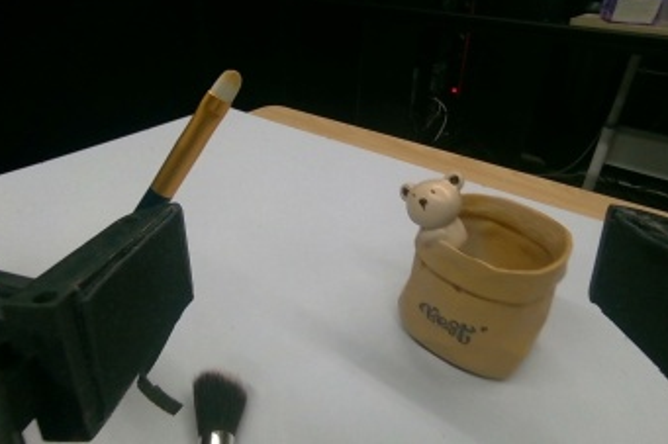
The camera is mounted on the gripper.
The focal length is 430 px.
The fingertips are 5 in off the work surface.
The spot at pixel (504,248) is 2 in above the work surface.
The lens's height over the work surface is 8 in.
